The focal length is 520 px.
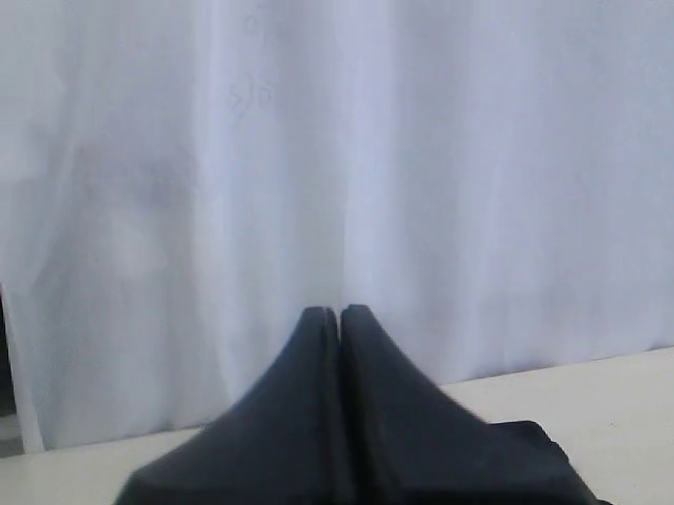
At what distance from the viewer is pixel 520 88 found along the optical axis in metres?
0.619

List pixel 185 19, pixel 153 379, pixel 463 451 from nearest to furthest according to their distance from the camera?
pixel 463 451 < pixel 185 19 < pixel 153 379

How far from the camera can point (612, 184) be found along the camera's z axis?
0.696 m

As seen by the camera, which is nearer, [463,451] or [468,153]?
[463,451]

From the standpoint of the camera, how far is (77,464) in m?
0.586

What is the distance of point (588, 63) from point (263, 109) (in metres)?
0.397

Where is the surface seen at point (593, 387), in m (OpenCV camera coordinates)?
(0.350, 0.215, 0.709)

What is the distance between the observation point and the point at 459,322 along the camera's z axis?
27.70 inches

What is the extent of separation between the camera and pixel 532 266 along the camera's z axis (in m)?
0.705

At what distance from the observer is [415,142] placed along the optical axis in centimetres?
60.7

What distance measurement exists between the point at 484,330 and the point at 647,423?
8.41 inches

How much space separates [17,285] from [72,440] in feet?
0.657

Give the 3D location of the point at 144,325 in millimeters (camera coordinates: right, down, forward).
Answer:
(-211, 107, 579)

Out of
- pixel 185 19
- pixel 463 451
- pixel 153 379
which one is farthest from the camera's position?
pixel 153 379

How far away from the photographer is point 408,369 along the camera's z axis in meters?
0.088

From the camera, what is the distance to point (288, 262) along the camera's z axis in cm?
60.6

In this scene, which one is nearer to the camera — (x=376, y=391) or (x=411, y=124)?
(x=376, y=391)

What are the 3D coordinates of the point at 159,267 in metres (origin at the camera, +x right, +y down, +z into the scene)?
(-0.190, 0.042, 0.565)

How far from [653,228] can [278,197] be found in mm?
535

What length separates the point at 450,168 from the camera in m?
0.629

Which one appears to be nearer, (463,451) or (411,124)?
(463,451)

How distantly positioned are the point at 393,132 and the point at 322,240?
150 mm

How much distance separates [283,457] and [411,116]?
56.3cm
